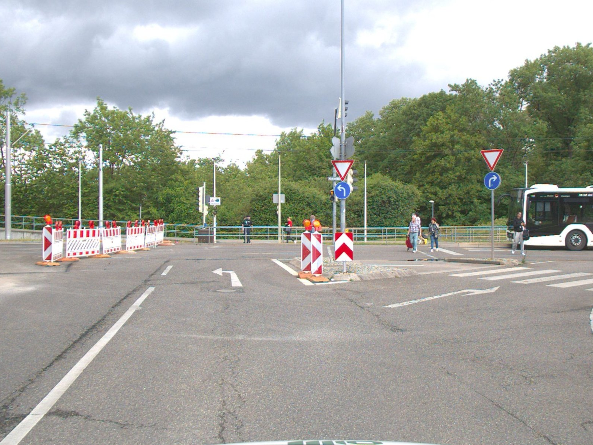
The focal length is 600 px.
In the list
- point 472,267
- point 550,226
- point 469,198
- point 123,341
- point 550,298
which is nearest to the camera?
point 123,341

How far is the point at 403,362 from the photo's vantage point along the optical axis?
6.83 m

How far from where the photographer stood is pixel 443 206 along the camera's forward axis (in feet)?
227

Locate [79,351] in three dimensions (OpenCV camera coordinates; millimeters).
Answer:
(-2520, 1430, 6995)

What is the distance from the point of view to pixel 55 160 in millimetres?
50061

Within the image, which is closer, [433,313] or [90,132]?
[433,313]

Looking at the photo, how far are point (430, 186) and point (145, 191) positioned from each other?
40.9 metres

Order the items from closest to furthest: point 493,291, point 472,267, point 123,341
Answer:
point 123,341, point 493,291, point 472,267

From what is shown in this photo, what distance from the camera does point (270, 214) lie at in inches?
1930

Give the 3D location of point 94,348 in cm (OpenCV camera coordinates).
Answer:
(-240, 143, 717)

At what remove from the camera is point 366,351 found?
7.27 m

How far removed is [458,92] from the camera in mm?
77853

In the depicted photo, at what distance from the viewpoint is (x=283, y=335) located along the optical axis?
818 cm

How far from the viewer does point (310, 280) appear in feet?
52.3

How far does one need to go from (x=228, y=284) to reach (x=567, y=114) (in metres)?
68.9

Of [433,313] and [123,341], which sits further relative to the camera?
[433,313]

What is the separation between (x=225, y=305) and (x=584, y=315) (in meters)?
6.38

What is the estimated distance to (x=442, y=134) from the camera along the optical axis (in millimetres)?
73469

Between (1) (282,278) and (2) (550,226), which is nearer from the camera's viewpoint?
(1) (282,278)

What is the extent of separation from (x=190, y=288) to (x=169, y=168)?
126 feet

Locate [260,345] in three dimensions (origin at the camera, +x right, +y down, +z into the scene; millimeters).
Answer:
(-455, 1476, 7576)

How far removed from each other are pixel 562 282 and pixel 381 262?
6948 mm

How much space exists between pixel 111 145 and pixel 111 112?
415 cm
